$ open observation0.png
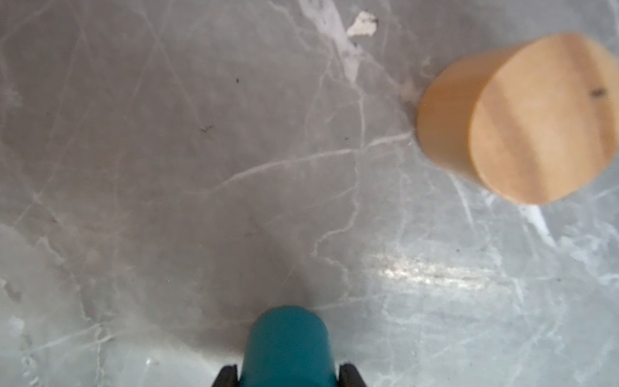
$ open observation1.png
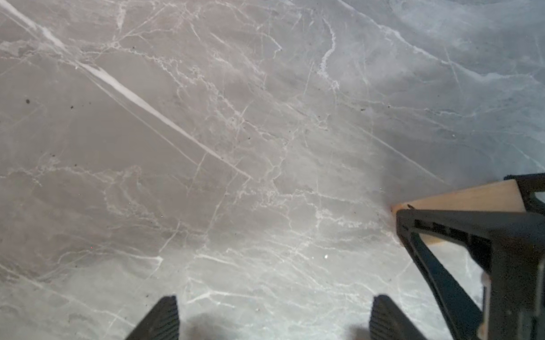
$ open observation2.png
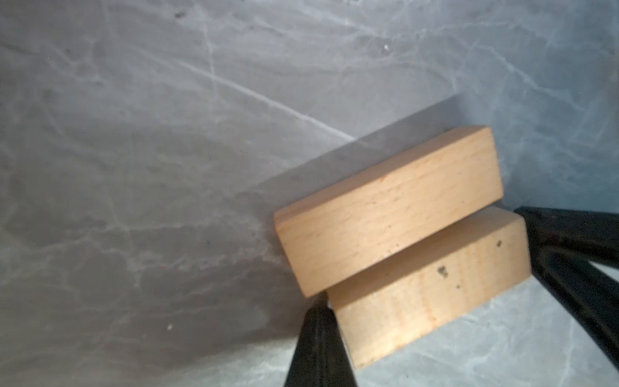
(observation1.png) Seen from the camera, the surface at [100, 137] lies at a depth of 19.2 cm.
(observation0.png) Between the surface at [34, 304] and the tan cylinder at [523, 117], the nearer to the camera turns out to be the tan cylinder at [523, 117].
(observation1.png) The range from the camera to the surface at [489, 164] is 20.0 cm.
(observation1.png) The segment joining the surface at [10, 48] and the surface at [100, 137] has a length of 8.6 cm.
